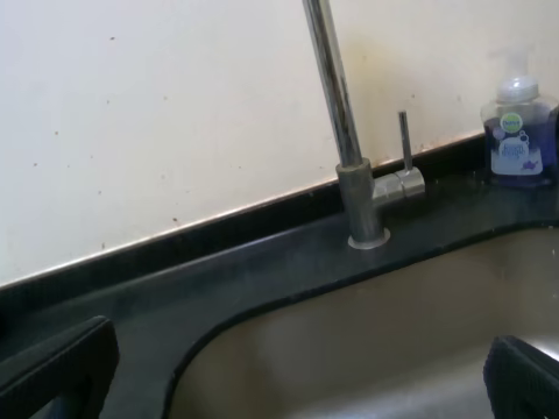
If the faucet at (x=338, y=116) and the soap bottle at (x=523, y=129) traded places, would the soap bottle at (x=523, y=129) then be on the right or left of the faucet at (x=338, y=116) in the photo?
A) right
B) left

B

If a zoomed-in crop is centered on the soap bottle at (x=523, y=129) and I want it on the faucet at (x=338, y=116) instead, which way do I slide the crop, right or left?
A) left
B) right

A

